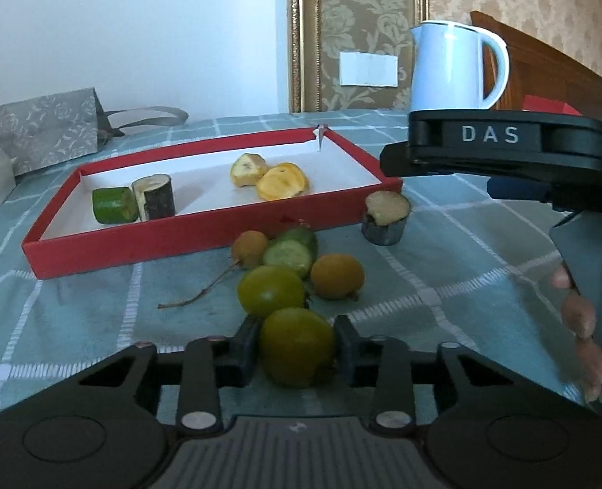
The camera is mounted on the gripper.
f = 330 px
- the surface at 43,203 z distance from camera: 33.0 centimetres
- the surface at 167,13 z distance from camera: 62.3 centimetres
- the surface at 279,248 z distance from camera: 20.2 centimetres
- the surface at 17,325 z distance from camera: 16.3 centimetres
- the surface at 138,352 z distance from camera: 8.5 centimetres
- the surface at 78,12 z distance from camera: 52.8 centimetres
